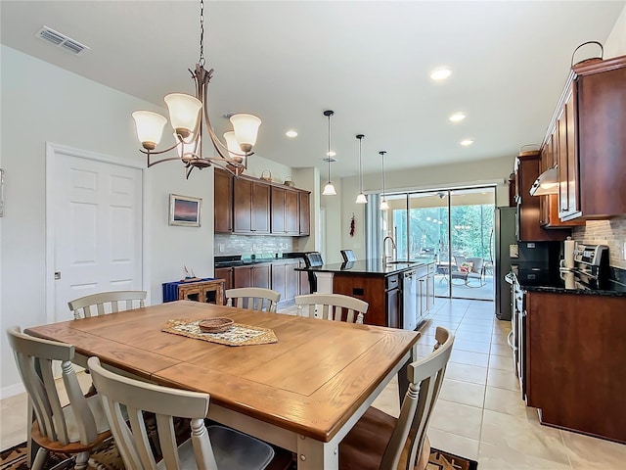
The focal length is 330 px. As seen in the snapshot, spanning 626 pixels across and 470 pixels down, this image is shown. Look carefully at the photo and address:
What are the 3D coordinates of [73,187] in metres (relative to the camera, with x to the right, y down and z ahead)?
(-2.31, -0.46, 3.19)

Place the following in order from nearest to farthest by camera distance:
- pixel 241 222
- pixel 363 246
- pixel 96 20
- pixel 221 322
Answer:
pixel 221 322 → pixel 96 20 → pixel 241 222 → pixel 363 246

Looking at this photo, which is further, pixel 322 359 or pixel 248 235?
pixel 248 235

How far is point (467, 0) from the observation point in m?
2.14

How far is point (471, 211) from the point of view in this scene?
7043 millimetres

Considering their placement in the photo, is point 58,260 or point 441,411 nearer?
point 441,411

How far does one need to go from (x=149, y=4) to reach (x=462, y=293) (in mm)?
7112

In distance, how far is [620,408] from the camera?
6.55ft

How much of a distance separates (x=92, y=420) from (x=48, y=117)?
9.35ft

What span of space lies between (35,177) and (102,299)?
151 centimetres

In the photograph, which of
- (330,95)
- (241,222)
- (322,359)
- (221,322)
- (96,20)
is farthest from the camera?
(241,222)

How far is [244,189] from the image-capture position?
18.2ft

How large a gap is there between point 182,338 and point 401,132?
415cm

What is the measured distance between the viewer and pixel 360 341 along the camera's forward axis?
1566 mm

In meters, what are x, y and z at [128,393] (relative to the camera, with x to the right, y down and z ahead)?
(-0.49, 0.42, 0.88)

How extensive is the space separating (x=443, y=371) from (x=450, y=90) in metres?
3.16

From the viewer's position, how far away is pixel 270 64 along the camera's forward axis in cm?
292

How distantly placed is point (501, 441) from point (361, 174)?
617 cm

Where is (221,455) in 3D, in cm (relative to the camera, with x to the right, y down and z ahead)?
(-35, 84, 126)

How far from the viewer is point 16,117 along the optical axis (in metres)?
2.77

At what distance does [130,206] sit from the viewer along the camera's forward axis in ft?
12.0

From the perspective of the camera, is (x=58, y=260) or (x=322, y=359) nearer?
(x=322, y=359)

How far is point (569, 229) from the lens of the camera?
3973mm
